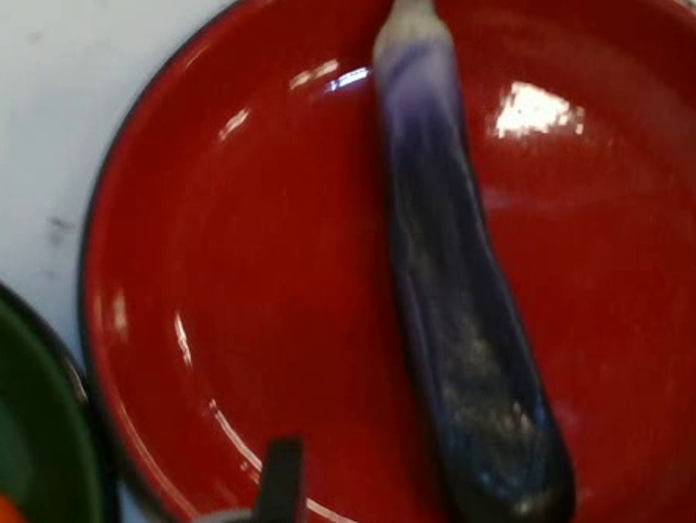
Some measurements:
For this image, is the eggplant at (462,312) less than 0.2 meters away from the camera? (yes/no) no
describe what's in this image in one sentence A long purple eggplant lies on a shiny red plate on a white surface, with part of a green dish visible at the left edge and a dark gripper part at the bottom.
What's the z-distance of the surface at (405,137) from the camera? Tell me briefly. Estimated at 0.316 meters.
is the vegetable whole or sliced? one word Whole
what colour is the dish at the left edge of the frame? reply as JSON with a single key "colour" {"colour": "green"}
